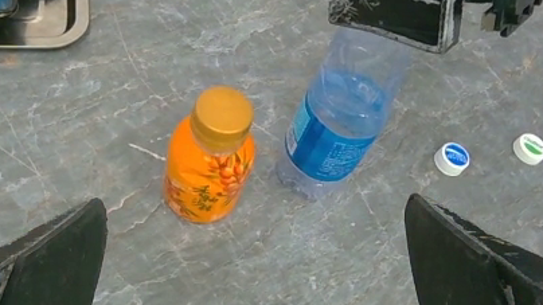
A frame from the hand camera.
From the camera's view, the hand is located, with respect to the orange bottle, on the right.
In the camera's frame, moving the orange bottle at pixel (214, 149) to where the cap at pixel (222, 116) is takes 0.6cm to the right, 2.2cm up and 0.7cm back.
